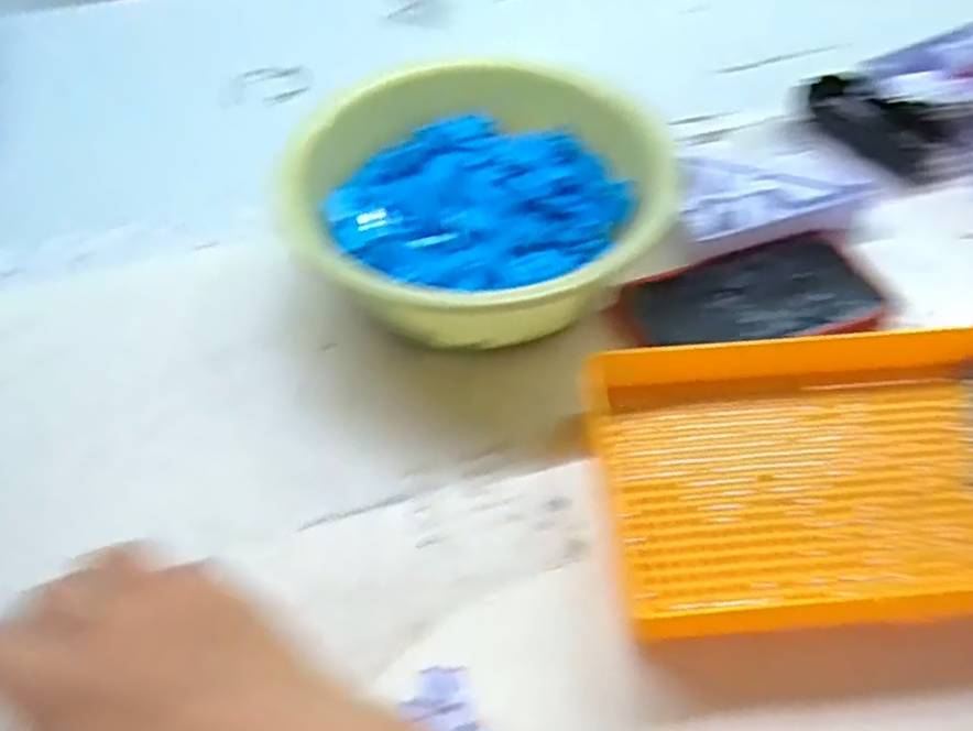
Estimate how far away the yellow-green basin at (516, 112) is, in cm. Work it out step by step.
Opposite edges: (274, 200), (681, 197)
Actual size ≈ 26.4 cm
Apparent size = √((681 − 274)² + (200 − 197)²) = 407 px
Focal length ≈ 780 px
Depth = focal length × actual size / apparent size = 780 × 26.4 / 407 = 50.6 cm
